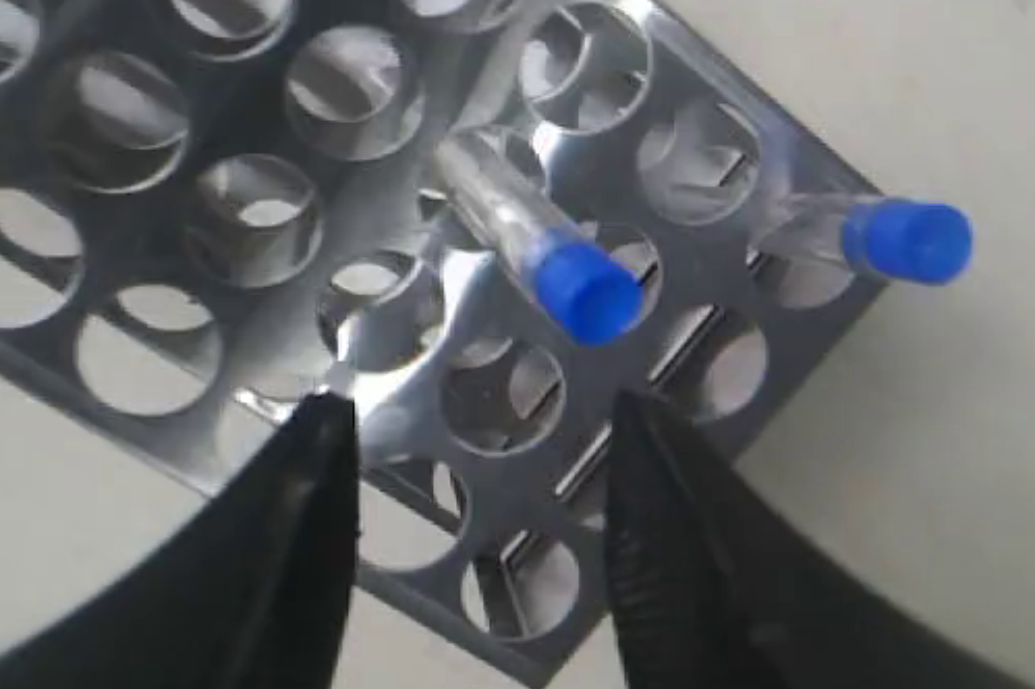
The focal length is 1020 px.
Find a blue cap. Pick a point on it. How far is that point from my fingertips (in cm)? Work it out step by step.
Where the fingertips would meet: at (488, 466), depth ~ 12.0 cm
Blue cap: at (585, 289), depth ~ 13.5 cm
Ahead = object depth - fingertip depth = 13.5 - 12.0 = 1.5 cm
Right of the fingertips ~ 1.3 cm
Down from the fingertips ~ -1.9 cm
Distance = sqrt(ahead**2 + right**2 + down**2) = sqrt(1.5**2 + 1.3**2 + (-1.9)**2) = 2.7 cm
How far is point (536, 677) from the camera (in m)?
0.190
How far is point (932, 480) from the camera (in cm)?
29.9
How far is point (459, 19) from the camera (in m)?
0.161
